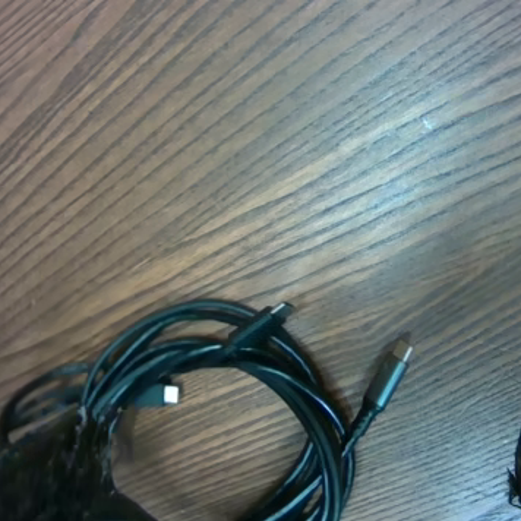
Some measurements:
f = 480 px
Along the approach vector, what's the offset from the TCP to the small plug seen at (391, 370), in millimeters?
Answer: Along the gripper's pointing direction, the small plug seen at (391, 370) lies ahead of the fingertips by 95 mm.
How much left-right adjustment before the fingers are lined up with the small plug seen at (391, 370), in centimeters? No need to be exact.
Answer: To line the gripper up with the small plug seen at (391, 370), it needs to move 3 cm to the right.
